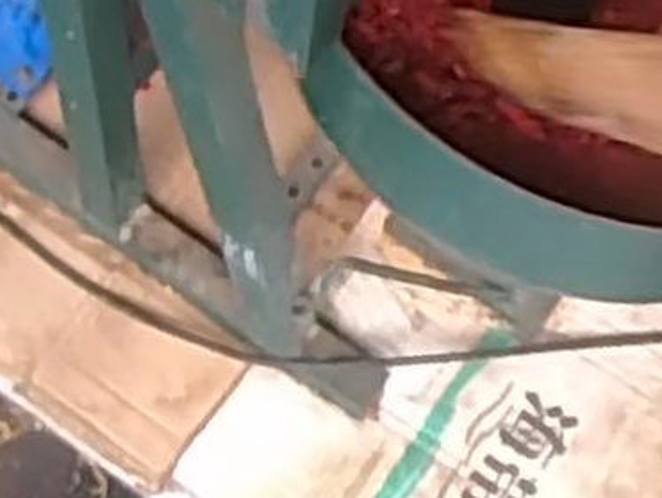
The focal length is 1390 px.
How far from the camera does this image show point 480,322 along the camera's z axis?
1.16 meters

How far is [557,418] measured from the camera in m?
1.13

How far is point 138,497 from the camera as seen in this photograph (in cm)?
110.5

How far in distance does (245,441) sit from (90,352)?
0.487 ft

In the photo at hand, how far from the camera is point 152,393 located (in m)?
1.12

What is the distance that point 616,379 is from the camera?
1.15m

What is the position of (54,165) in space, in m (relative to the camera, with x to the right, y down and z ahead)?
(-0.236, -0.072, 1.174)

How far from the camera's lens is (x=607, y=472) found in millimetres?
1117

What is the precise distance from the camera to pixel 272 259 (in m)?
1.03

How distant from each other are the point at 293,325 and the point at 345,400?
7.4 centimetres

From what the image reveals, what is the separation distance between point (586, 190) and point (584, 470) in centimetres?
30.3

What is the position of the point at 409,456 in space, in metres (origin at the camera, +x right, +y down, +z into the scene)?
(0.062, 0.165, 1.110)

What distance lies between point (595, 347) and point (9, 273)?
48.9cm

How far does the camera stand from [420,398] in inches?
44.28

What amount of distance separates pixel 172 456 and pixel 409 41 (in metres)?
0.40

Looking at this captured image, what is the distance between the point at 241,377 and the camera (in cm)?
111.4

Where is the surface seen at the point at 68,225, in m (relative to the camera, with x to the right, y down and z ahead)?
(-0.221, -0.020, 1.159)
